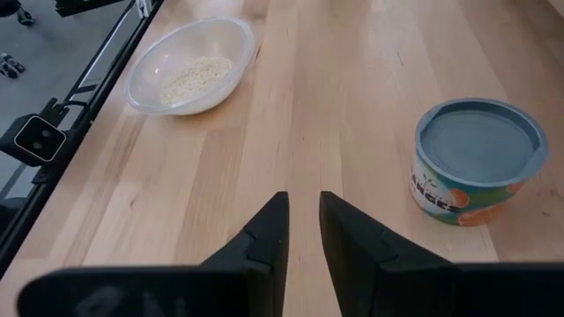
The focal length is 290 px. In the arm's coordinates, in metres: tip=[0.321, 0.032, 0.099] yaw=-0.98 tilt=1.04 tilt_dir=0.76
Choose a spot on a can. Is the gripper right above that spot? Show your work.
Can: at (480, 140)
Going straight down, the gripper lands at: (342, 282)
Gap right in the image ~ 0.097 m
Gap up in the image ~ 0.062 m
Image right, in the arm's axes = (cos(yaw), sin(yaw)) = (cos(-0.98), sin(-0.98)) = (0.557, -0.830)
Image up, in the arm's axes = (-sin(yaw), cos(yaw)) = (0.830, 0.557)
Move = gap right * image right + gap up * image up = 0.097 * (0.557, -0.830) + 0.062 * (0.830, 0.557) = (0.105, -0.046) m
New position = tip + move = (0.321, 0.032) + (0.105, -0.046) = (0.426, -0.014) m
Length of the move = sqrt(0.105**2 + (-0.046)**2) = 0.115 m
Lined up (within 0.02 m)? 0.115 >= 0.02, so no
